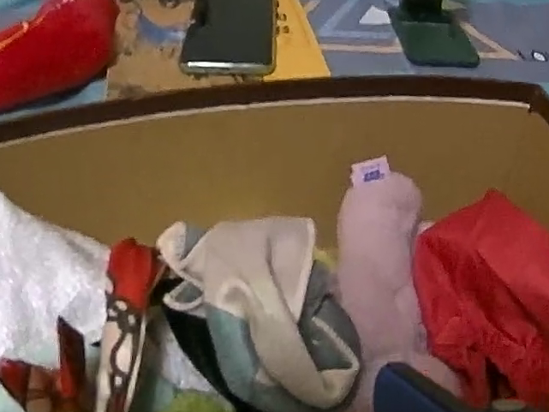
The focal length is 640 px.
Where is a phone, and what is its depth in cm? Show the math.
Pixel: (230, 26)
Opposite edges: (186, 28), (278, 30)
Apparent size = √((278 − 186)² + (30 − 28)²) = 92 px
Physical size ≈ 7.8 cm
Distance from the camera = focal length × physical size ÷ apparent size = 640 × 7.8 ÷ 92 = 54.3 cm
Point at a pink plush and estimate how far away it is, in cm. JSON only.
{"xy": [376, 261], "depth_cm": 27.0}
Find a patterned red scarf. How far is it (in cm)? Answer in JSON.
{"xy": [119, 330], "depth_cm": 23.6}
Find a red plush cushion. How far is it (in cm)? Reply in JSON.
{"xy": [29, 60], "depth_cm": 47.6}
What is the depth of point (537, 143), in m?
0.30
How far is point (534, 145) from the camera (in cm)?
30.0
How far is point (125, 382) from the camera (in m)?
0.23
